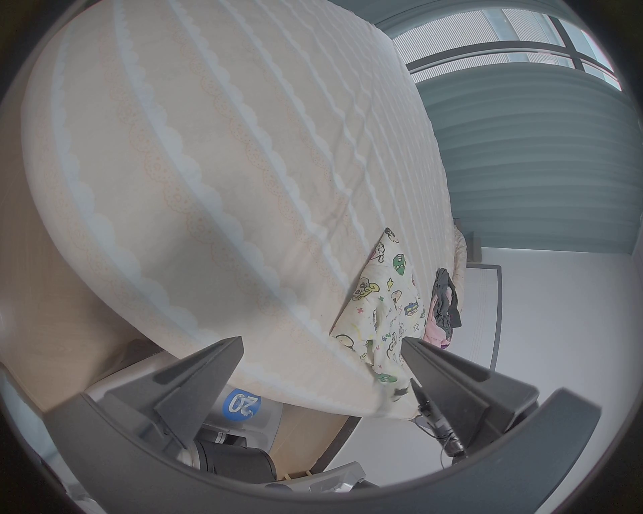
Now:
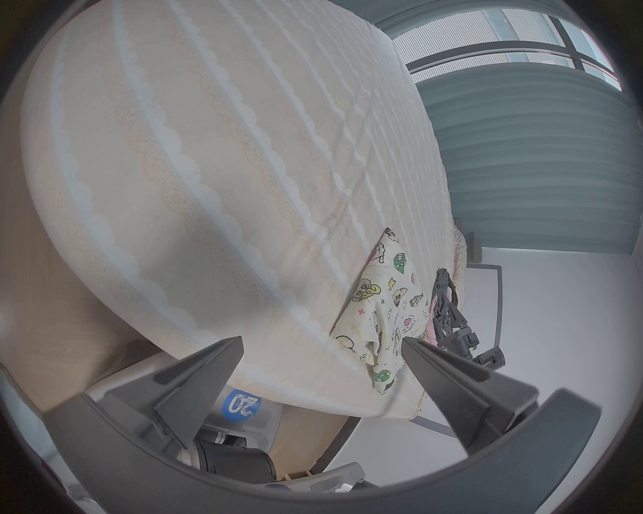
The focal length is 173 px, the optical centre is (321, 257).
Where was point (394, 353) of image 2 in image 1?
[393, 353]
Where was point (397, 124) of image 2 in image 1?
[397, 124]
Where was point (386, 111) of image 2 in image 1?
[386, 111]
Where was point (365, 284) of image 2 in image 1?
[364, 283]
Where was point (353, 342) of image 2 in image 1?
[353, 341]
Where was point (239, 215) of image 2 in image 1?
[240, 215]
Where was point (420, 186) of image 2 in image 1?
[420, 186]
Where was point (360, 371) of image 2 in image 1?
[360, 371]
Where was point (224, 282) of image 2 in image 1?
[225, 281]
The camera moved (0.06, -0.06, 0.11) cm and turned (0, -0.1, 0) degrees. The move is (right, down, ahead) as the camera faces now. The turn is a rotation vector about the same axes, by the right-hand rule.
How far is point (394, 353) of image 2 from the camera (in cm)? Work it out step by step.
Same point in image 1: (393, 353)
Lens distortion: too large to triangulate
Depth ≈ 26.8 cm
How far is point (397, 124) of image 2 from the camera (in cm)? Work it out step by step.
Same point in image 1: (397, 124)
Lens distortion: too large to triangulate
Depth ≈ 38.4 cm
